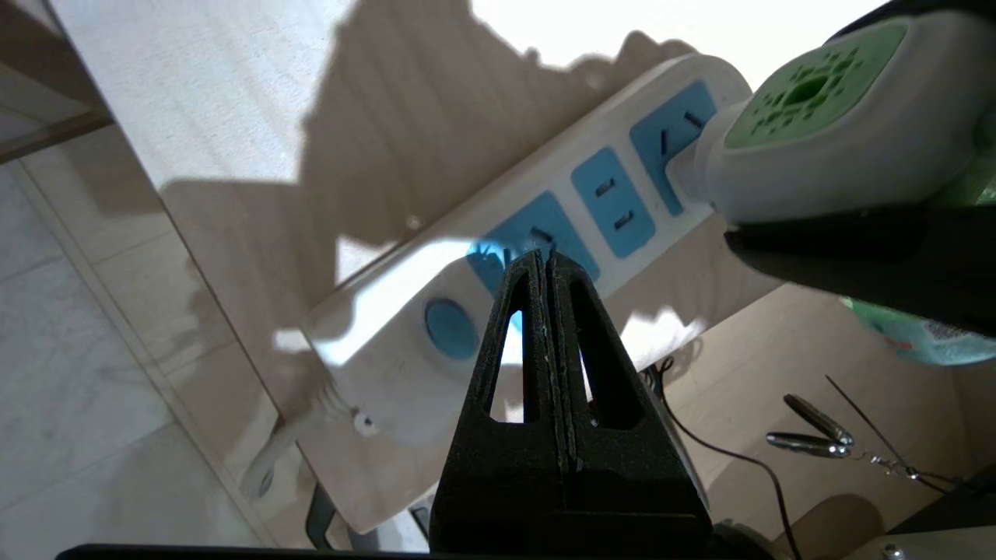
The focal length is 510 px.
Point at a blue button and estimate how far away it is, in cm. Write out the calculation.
Pixel: (451, 329)
Endpoints: (436, 299), (465, 359)
Size in pixels = sqrt((465 - 436)^2 + (359 - 299)^2) = 67 px
Physical size: about 2.1 cm
Depth = focal length * physical size / size in pixels = 510 * 2.1 / 67 = 16.0 cm
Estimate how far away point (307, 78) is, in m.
0.179
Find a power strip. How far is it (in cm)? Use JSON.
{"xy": [586, 201], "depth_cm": 17.8}
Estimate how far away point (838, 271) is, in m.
0.107
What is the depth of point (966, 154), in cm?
8.9
